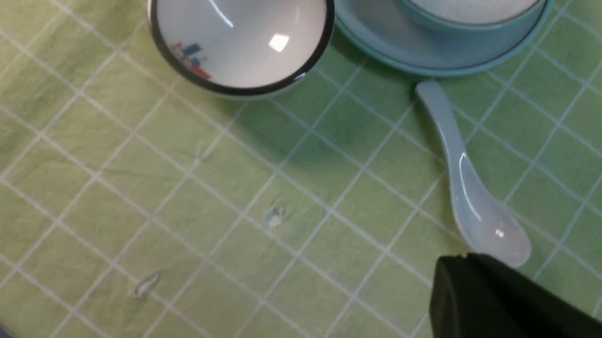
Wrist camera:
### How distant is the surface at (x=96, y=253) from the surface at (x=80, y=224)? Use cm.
Around 2.3 cm.

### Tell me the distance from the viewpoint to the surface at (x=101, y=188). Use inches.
Around 11.6 in.

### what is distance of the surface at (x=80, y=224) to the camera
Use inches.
Around 11.4 in.

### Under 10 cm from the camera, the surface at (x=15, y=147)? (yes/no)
No.

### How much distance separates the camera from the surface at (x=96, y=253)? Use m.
Around 0.287 m.

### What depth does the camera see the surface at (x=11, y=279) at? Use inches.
Around 11.1 in.

